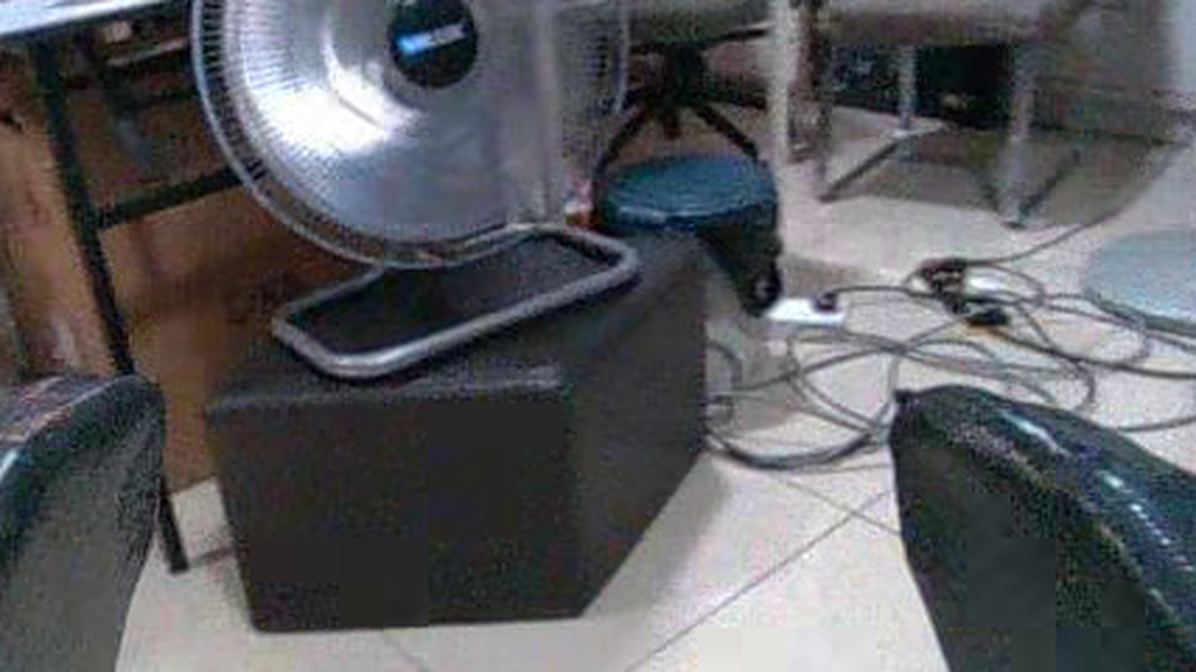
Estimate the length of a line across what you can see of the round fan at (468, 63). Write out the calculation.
Actual size ≈ 42.3 cm
Edge pixels: (219, 141), (623, 15)
Size in the image = √((623 − 219)² + (141 − 15)²) = 423 px
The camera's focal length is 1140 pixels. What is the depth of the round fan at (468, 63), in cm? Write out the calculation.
Depth = focal length × actual size / size in the image = 1140 × 42.3 / 423 = 114.0 cm
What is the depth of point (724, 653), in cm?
109.6
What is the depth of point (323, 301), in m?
1.208
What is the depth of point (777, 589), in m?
1.163
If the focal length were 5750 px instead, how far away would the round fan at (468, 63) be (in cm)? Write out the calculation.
Depth = focal length × actual size / size in the image = 5750 × 42.3 / 423 = 575.0 cm
